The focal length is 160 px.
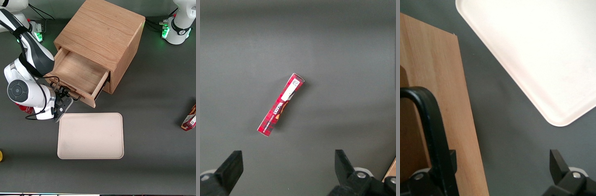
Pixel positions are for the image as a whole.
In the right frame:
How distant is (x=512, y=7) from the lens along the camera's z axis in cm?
33.1

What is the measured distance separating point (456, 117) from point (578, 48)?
0.262m

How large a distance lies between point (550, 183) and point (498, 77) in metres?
0.286

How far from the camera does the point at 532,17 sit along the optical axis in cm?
32.0

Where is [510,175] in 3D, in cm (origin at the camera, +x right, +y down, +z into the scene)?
(3.2, 20.0, 40.4)

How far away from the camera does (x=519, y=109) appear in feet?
1.198

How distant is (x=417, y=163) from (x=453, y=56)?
14.0 cm

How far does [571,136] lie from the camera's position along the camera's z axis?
332mm

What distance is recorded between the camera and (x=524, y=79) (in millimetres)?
346

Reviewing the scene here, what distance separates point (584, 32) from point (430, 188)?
0.338 m

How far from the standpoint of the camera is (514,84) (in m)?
0.359

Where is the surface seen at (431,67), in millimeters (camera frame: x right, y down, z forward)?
(-73, -34, 180)

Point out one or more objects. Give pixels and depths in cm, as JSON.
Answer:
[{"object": "black handle", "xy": [430, 123], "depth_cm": 10.4}]

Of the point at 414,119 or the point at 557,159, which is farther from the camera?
the point at 414,119

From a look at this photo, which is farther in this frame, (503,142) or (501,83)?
(503,142)

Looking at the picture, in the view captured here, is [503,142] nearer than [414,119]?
No

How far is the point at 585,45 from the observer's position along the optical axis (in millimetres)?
293

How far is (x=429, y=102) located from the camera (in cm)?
10.7
